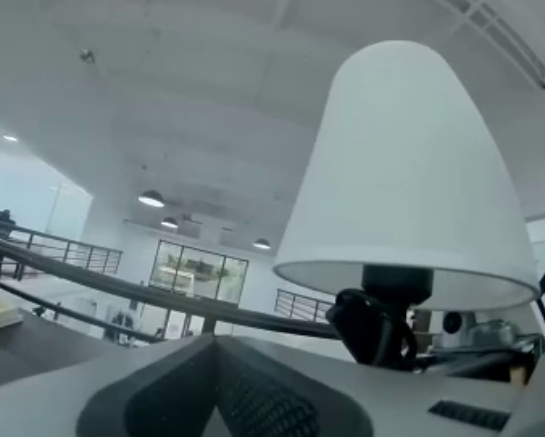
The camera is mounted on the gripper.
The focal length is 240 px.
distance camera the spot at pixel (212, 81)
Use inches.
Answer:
123.4 in.
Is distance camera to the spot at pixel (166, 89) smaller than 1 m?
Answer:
No.
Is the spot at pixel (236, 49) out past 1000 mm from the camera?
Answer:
Yes.
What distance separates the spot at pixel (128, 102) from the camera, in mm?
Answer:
3485 mm.
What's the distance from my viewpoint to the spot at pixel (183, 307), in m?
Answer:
1.034 m.
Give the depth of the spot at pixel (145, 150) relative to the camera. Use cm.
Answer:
476.7 cm.
